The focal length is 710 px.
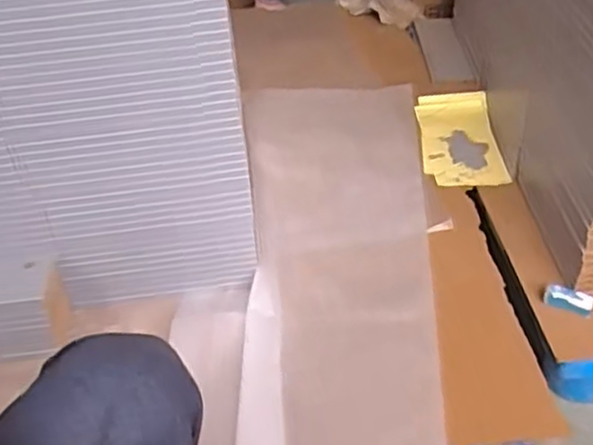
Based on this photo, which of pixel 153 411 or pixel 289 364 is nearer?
pixel 153 411

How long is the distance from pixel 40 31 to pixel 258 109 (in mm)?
651

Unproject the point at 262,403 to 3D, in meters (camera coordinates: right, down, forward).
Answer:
(-0.041, 0.218, 0.850)

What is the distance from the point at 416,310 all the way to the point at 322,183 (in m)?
0.303

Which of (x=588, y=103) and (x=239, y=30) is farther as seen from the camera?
(x=239, y=30)

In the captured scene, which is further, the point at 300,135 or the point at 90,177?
the point at 300,135

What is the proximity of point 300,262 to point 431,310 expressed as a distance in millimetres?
204

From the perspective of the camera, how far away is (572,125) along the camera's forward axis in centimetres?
117.4

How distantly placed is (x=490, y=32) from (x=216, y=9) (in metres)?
0.773

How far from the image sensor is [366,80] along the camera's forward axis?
139.4cm

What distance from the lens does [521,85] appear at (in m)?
1.240

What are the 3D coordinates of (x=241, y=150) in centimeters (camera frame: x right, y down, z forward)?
(-6.8, -8.9, 87.3)

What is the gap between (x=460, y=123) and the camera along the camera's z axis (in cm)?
127.4

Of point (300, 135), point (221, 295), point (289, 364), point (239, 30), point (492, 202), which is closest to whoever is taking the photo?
point (289, 364)

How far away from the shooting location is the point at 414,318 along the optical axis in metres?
0.945

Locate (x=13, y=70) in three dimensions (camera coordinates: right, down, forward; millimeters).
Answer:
(-301, -161, 748)

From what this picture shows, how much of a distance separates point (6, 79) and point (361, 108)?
28.67 inches

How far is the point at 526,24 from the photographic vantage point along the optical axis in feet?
4.215

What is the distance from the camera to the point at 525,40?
1.271 metres

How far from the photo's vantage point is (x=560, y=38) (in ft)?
3.925

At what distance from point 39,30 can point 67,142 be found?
138 millimetres

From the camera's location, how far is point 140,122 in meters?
0.820

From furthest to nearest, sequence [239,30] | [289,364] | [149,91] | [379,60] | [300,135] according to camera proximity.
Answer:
[239,30], [379,60], [300,135], [289,364], [149,91]
